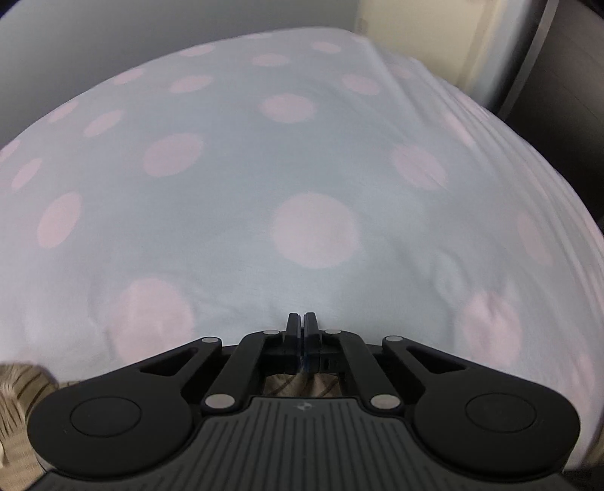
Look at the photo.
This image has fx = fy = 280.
Looking through the camera, the surface at column 543, row 294 is about 19.6 centimeters away.
The z-distance from the camera to the surface at column 459, row 173 is 26.3 centimeters.
The surface at column 72, row 196 appears at a camera distance of 19.9 centimeters.
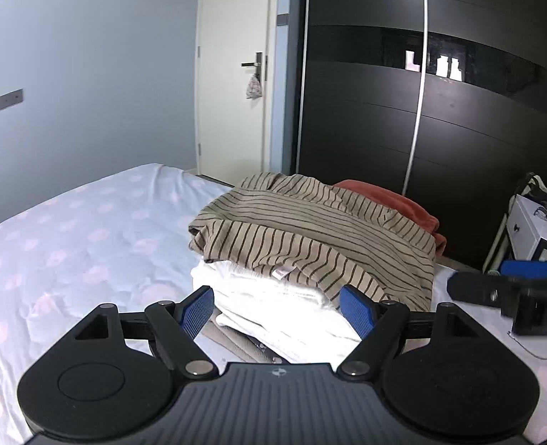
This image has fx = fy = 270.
Looking through the camera, the surface at column 380, row 73 is about 110.7 centimeters away.
The z-distance from the camera to the surface at column 461, row 163 is 101.7 centimeters.
The surface at column 263, row 99 appears at a camera distance of 151.7 centimeters.
